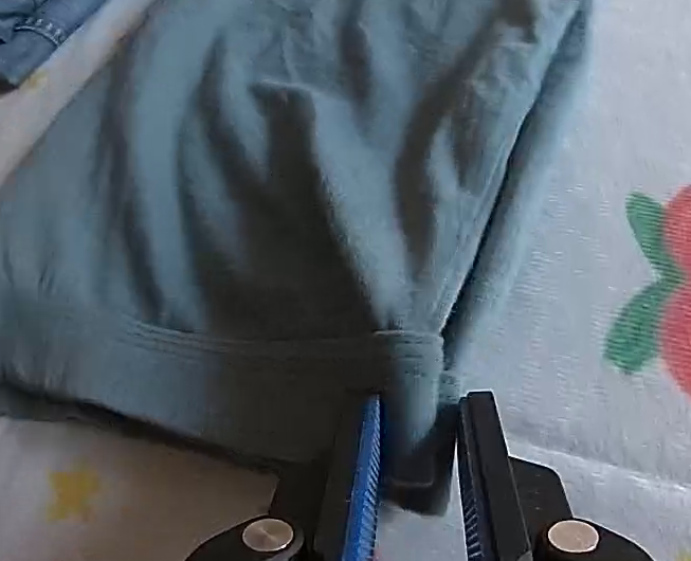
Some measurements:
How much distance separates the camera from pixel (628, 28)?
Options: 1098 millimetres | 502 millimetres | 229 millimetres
229 millimetres
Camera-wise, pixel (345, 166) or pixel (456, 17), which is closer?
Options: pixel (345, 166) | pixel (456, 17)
pixel (345, 166)
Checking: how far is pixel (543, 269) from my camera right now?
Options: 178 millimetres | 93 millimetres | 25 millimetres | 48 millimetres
178 millimetres
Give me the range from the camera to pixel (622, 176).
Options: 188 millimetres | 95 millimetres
188 millimetres
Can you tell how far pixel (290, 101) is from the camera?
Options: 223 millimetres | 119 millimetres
223 millimetres
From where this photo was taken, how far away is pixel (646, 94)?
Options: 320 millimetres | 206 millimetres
206 millimetres
